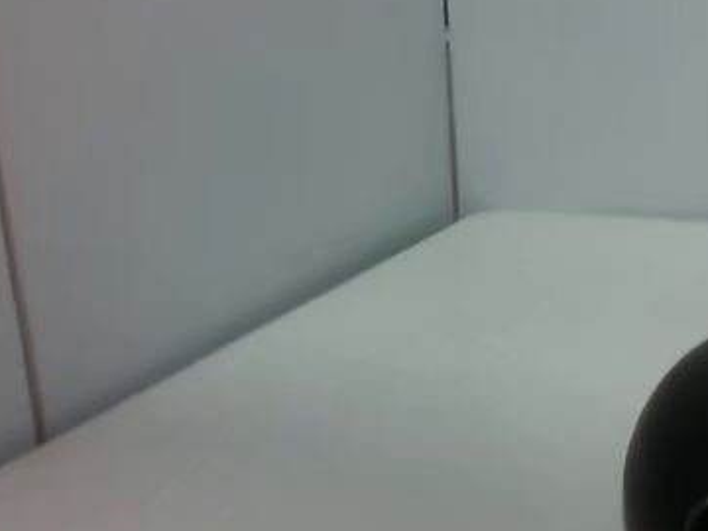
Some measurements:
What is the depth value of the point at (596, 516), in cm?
39.8 centimeters.
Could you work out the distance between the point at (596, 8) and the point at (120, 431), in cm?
41.4 centimeters.
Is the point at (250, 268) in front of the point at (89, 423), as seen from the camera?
Nope.
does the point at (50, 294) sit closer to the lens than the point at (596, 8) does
Yep.
